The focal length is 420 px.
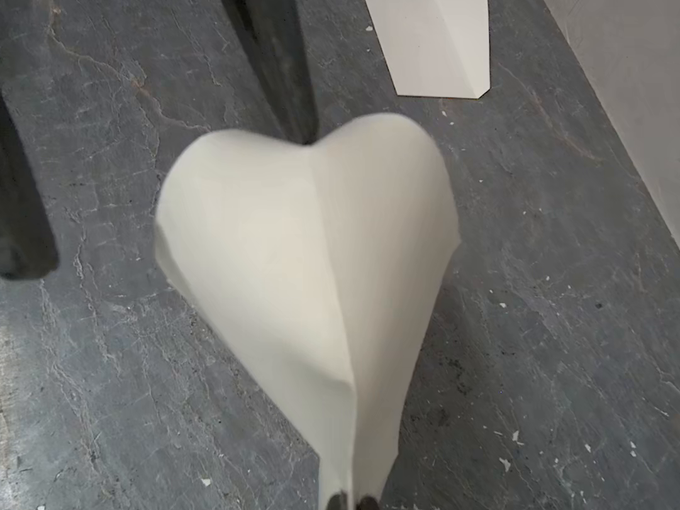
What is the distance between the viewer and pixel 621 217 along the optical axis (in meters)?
0.503

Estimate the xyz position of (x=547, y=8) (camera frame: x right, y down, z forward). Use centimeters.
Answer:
(31.8, -35.1, 65.0)

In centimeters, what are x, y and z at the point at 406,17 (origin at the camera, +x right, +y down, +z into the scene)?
(8.3, -27.3, 53.3)

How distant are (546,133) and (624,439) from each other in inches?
13.26

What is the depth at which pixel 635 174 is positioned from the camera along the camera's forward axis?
0.547m

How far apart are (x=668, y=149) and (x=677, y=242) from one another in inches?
4.48

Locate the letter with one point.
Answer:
(321, 261)

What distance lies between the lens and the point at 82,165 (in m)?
0.339

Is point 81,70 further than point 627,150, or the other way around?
point 627,150

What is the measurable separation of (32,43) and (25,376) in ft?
0.862

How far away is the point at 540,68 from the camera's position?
57.8 centimetres

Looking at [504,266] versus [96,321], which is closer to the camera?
[96,321]

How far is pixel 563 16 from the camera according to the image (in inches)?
25.77

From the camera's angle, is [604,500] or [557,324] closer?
[604,500]

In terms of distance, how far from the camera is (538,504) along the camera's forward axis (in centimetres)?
33.1

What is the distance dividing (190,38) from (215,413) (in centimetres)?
32.9

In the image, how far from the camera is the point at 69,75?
0.368 meters

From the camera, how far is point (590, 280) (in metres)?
0.448
